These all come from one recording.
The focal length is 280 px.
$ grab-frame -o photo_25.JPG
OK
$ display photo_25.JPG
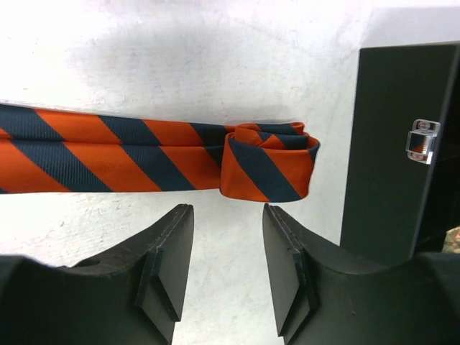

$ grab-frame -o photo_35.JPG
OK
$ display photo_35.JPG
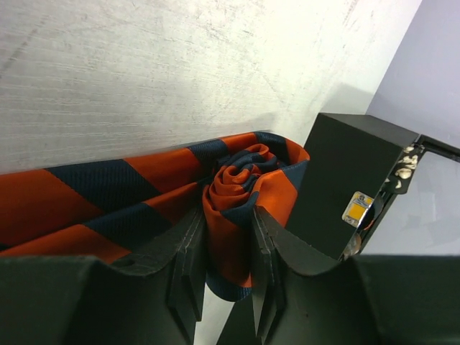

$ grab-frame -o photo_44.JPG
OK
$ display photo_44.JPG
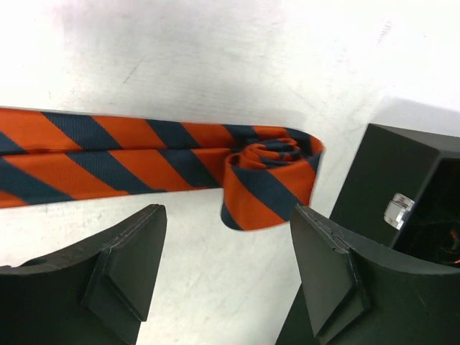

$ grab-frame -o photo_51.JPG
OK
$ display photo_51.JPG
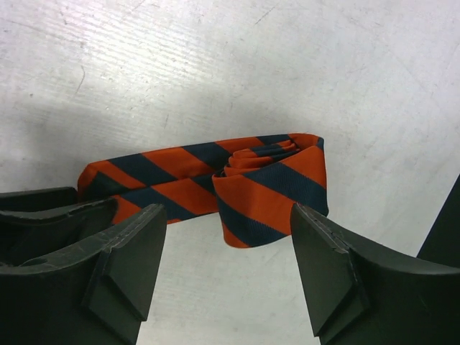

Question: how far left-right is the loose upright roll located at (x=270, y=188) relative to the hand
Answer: 3.0 cm right, more or less.

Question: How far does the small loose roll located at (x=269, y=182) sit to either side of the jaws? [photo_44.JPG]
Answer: Estimate: 3.1 cm right.

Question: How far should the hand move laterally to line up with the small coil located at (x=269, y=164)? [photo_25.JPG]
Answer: Estimate: 2.9 cm right.

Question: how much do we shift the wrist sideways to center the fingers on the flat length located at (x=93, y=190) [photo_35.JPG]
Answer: About 4.5 cm left.

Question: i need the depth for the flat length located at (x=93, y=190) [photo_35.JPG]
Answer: I'd say 10.0 cm.

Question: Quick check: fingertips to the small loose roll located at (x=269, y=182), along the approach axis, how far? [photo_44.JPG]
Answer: 3.5 cm ahead.

